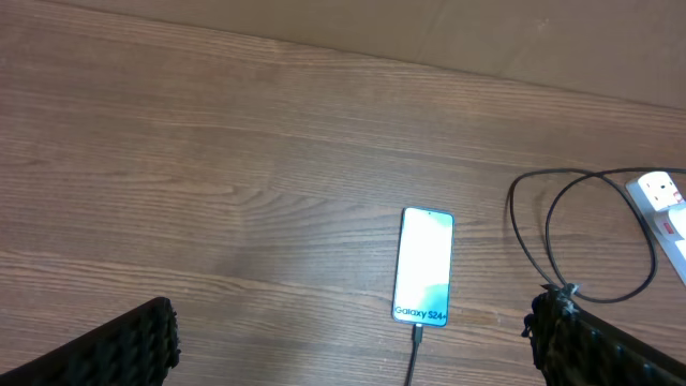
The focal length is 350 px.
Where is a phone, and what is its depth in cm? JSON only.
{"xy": [424, 251], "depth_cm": 49.1}
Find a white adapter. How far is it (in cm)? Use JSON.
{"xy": [654, 191], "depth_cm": 53.1}
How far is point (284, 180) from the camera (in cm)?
50.4
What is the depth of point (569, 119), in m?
0.588
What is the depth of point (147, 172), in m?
0.484
